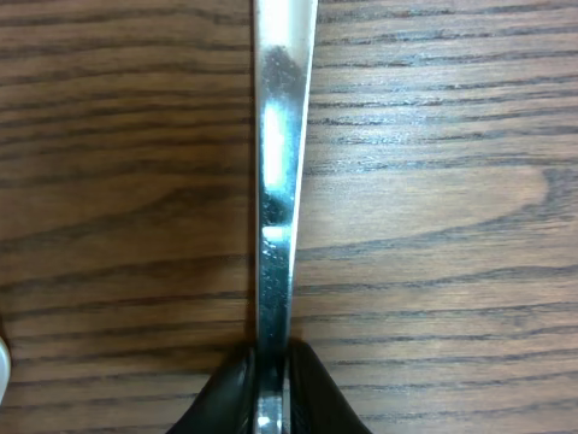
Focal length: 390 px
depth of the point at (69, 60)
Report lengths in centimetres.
8.4cm
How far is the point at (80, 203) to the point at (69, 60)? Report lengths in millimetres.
32mm
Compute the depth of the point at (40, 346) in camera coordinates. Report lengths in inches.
3.8in
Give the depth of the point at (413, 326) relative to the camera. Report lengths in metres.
0.099m
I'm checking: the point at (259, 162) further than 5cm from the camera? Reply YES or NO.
YES
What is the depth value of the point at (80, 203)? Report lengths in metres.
0.089m
